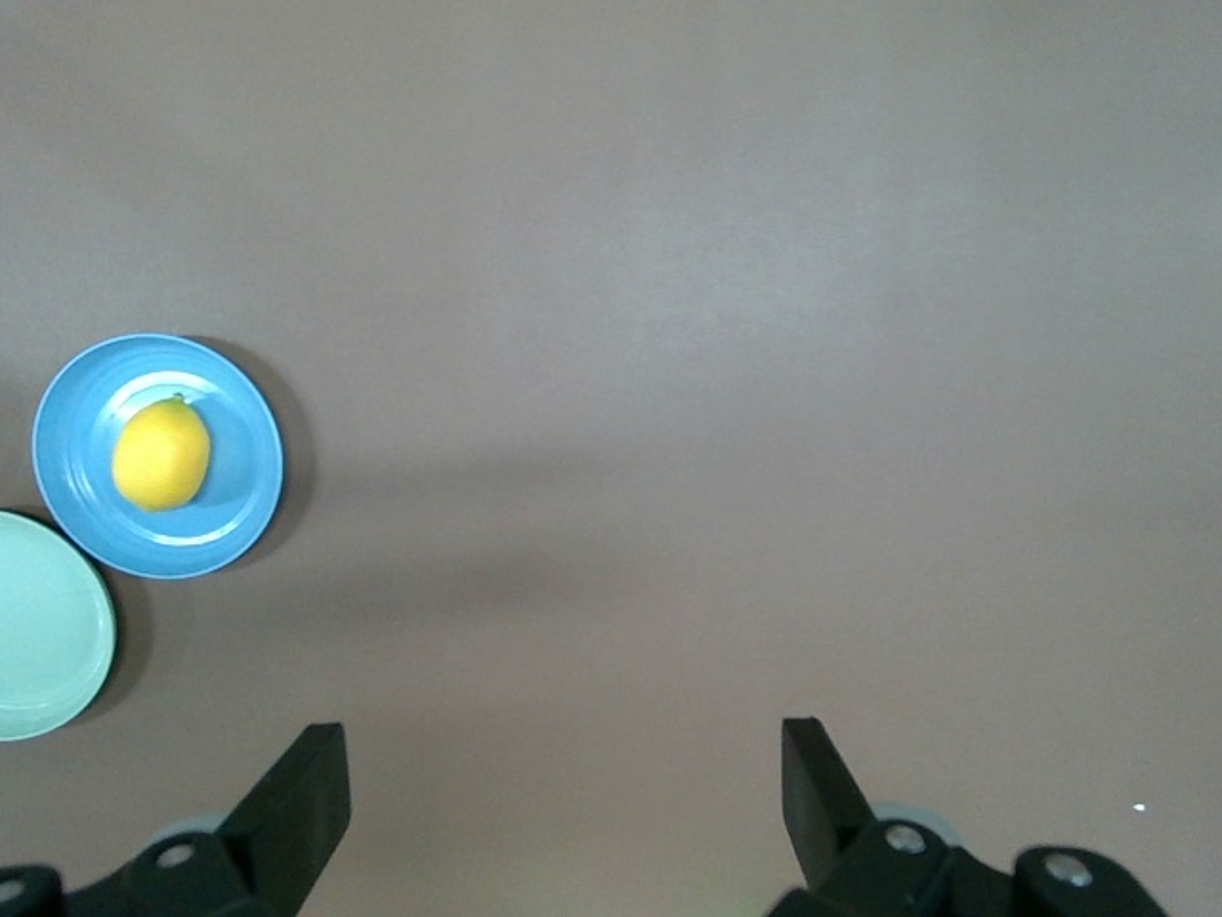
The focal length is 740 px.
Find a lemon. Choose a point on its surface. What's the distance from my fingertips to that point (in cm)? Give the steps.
Where the fingertips would meet: pixel (567, 730), depth ≈ 16.4 cm
Lemon: pixel (159, 463), depth ≈ 54.5 cm
Forward = object depth - fingertip depth = 54.5 - 16.4 = 38.1 cm
Right of the fingertips ≈ -32.8 cm
Down from the fingertips ≈ -5.8 cm
Straight-line distance = √(forward² + right² + down²) = √(38.1² + (-32.8)² + (-5.8)²) = 50.6 cm
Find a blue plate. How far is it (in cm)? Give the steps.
Position in the image: (125, 373)
Edge pixels: (33, 456), (281, 456)
Span in the image = 281 - 33 = 248 px
Actual span ≈ 19.3 cm
Distance from the camera = focal length · actual span / span in the image = 740 · 19.3 / 248 = 57.6 cm
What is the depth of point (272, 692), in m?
0.637
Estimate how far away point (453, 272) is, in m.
0.587
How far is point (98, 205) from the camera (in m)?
0.579
